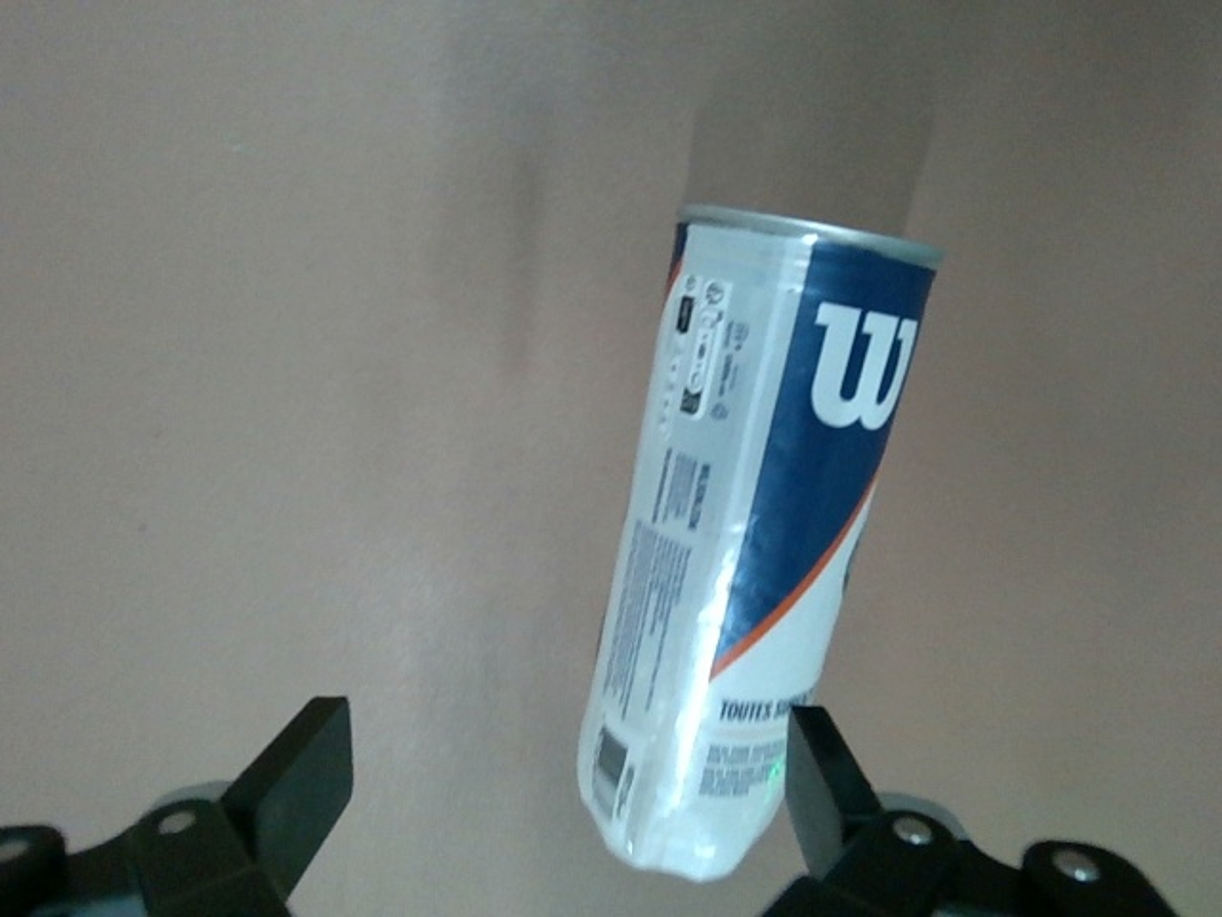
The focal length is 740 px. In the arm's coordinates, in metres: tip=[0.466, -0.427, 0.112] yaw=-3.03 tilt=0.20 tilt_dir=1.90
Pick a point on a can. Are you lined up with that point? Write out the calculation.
Can: pixel (791, 316)
Where the gripper would land: (574, 542)
Error right in the picture ≈ 0.058 m
Error up in the picture ≈ 0.089 m
Picture right, in the arm's axes = (cos(yaw), sin(yaw)) = (cos(-3.03), sin(-3.03)) = (-0.994, -0.111)
Picture up, in the arm's axes = (-sin(yaw), cos(yaw)) = (0.111, -0.994)
Move = error right × picture right + error up × picture up = 0.058 × (-0.994, -0.111) + 0.089 × (0.111, -0.994) = (-0.048, -0.095) m
New position = tip + move = (0.466, -0.427) + (-0.048, -0.095) = (0.418, -0.522) m
Length of the move = √((-0.048)² + (-0.095)²) = 0.106 m
Lined up (within 0.02 m)? 0.106 ≥ 0.02, so no
